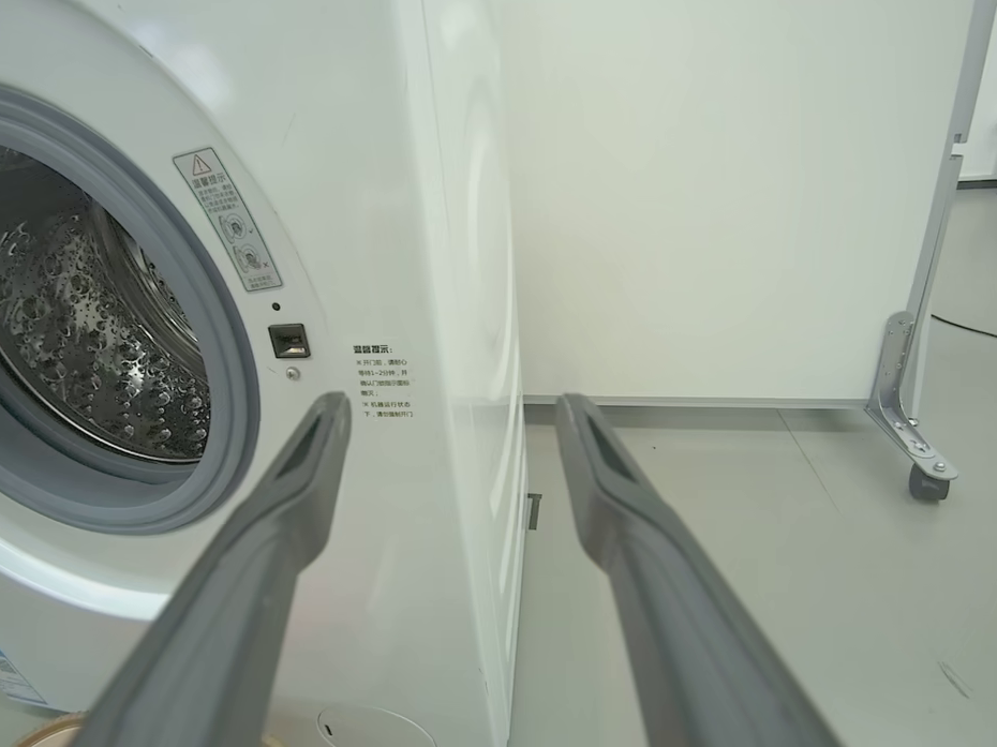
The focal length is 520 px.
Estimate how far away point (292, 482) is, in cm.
8.7
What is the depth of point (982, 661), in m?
0.54
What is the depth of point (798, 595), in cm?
66.0
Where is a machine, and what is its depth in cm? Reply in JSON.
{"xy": [129, 191], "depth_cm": 30.0}
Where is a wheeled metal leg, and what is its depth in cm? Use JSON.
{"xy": [934, 472], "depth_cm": 73.8}
